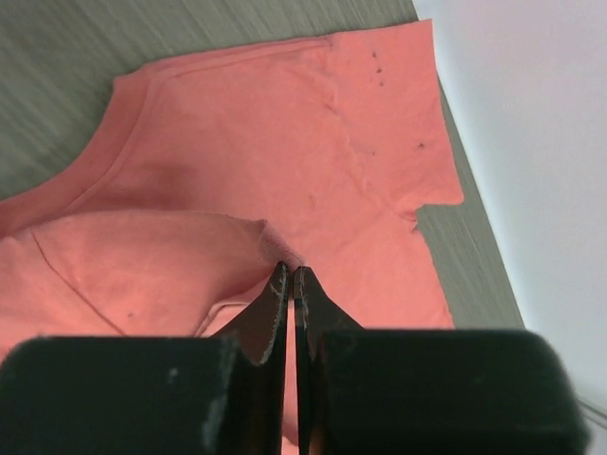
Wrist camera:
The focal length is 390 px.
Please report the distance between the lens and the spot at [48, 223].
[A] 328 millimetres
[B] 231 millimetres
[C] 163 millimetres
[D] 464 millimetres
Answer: [B] 231 millimetres
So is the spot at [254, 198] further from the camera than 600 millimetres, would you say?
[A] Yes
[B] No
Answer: [B] No
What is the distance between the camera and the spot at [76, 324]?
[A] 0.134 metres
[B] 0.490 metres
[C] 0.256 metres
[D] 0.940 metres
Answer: [C] 0.256 metres
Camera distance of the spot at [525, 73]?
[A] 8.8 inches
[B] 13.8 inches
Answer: [B] 13.8 inches
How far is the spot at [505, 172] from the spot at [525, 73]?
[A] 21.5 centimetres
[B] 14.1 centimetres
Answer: [B] 14.1 centimetres
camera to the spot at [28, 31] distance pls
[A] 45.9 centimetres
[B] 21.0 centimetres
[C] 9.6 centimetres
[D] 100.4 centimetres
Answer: [B] 21.0 centimetres
